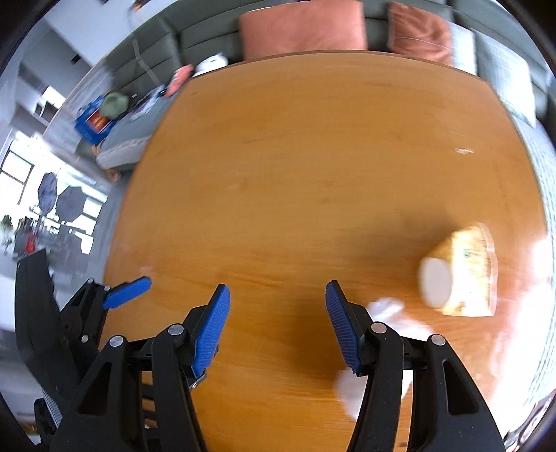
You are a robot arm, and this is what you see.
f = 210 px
Query: distance from camera to the tipped yellow paper cup at 458,274 (inches)?
Result: The tipped yellow paper cup at 458,274 appears at a camera distance of 4.9 inches.
Query: distance from camera to the spot at pixel 348,93 (inches)?
Result: The spot at pixel 348,93 appears at a camera distance of 10.0 inches.
Query: distance from camera to the spot at pixel 414,113 (inches)?
Result: The spot at pixel 414,113 appears at a camera distance of 8.5 inches.
Query: distance from camera to the spot at pixel 298,359 (inches)?
Result: The spot at pixel 298,359 appears at a camera distance of 7.1 inches.
Query: distance from camera to the spot at pixel 125,269 (inches)?
Result: The spot at pixel 125,269 appears at a camera distance of 10.8 inches.
